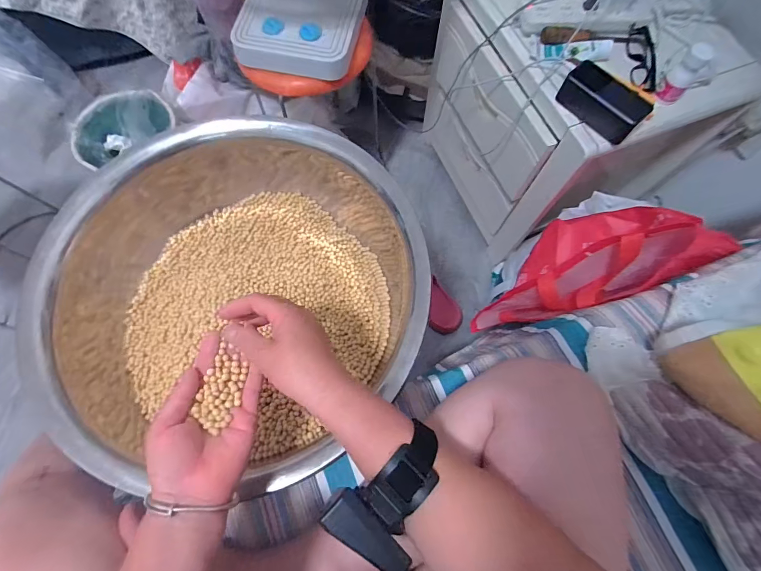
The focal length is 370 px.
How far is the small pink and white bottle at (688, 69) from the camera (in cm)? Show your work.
Endpoints: (710, 44), (659, 102)
Actual size ≈ 12.6 cm
Size in pixels = √((710 - 659)² + (102 - 44)²) = 77 px
Depth = focal length · actual size / size in pixels = 370 · 12.6 / 77 = 60.5 cm
